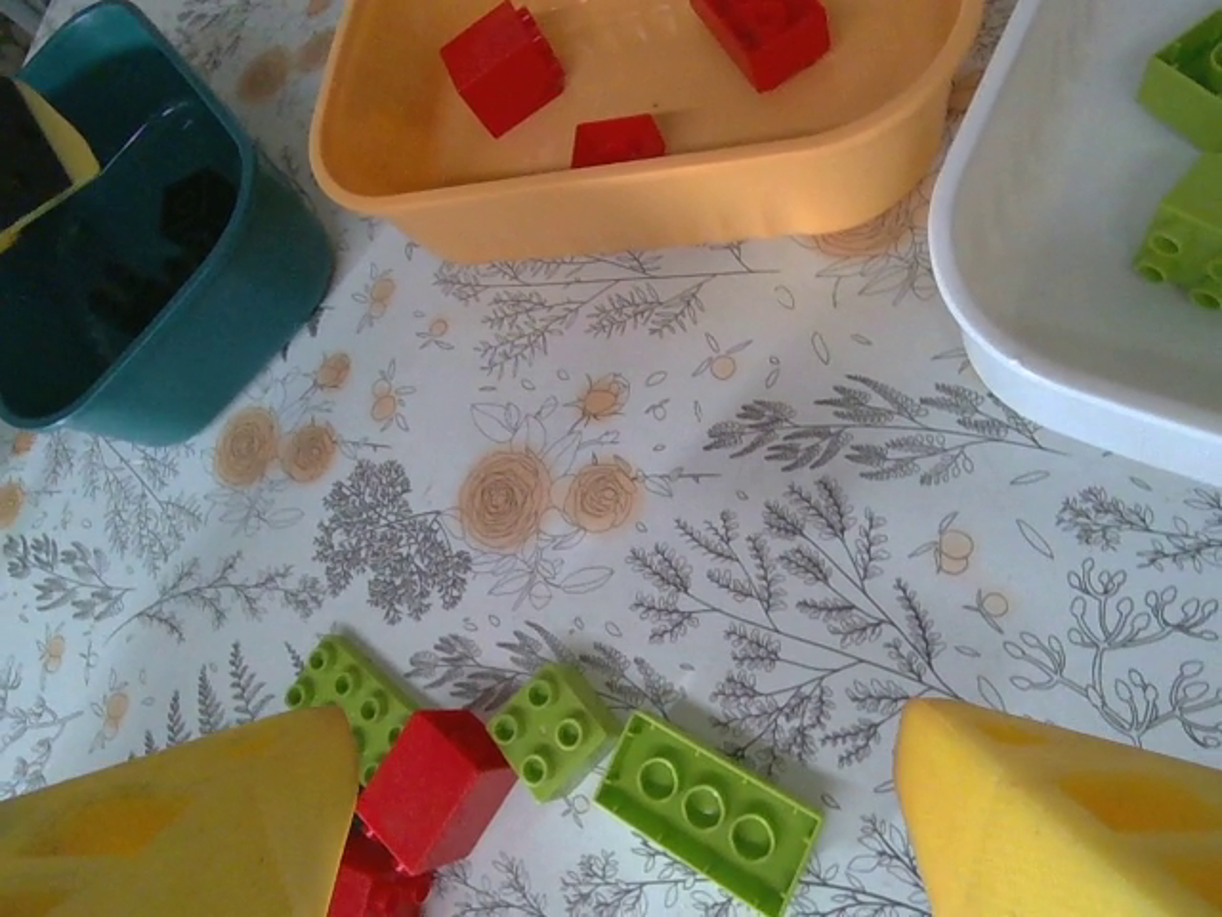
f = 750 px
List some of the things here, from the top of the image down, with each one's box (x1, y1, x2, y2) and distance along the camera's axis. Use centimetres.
- red toy brick: [441, 0, 565, 138], 31.6 cm
- red toy brick: [691, 0, 831, 92], 27.7 cm
- teal plastic bin: [0, 0, 334, 445], 38.7 cm
- orange plastic bin: [311, 0, 983, 262], 20.9 cm
- white plastic bin: [930, 0, 1222, 485], 24.3 cm
- red toy brick: [571, 115, 666, 168], 28.8 cm
- green toy brick: [284, 634, 422, 785], 26.9 cm
- green toy brick: [489, 665, 621, 802], 23.2 cm
- green toy brick: [596, 711, 823, 915], 21.9 cm
- red toy brick: [357, 711, 517, 875], 23.2 cm

